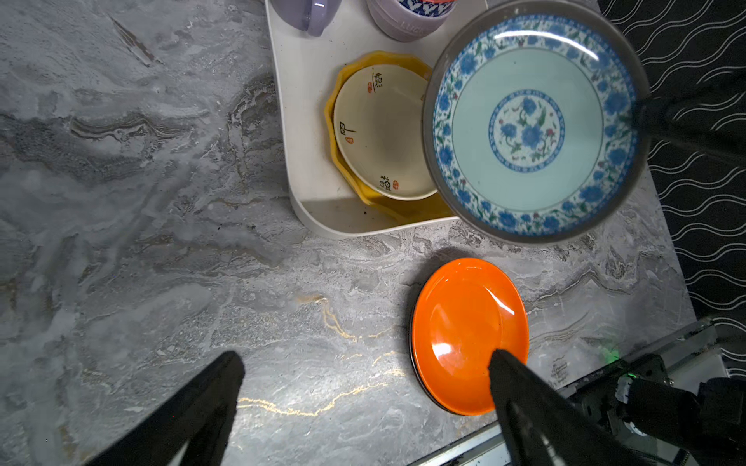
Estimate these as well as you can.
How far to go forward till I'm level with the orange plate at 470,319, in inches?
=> That'd be 6.2 inches.
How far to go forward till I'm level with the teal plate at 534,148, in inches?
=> That'd be 5.3 inches.
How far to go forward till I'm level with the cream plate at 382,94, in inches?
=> That'd be 10.8 inches.
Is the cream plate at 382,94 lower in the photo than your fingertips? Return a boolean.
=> False.
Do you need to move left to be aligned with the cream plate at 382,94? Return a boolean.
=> false
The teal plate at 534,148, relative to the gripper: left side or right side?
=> For the teal plate at 534,148, it's right.
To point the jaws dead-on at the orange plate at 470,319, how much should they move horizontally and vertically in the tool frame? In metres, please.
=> It's 0.122 metres right and 0.143 metres down.
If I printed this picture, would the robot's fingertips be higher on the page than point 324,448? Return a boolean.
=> True.
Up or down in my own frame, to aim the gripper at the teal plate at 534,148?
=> It's up.
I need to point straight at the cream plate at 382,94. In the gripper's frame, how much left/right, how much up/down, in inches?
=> It's 0.9 inches right and 2.9 inches up.
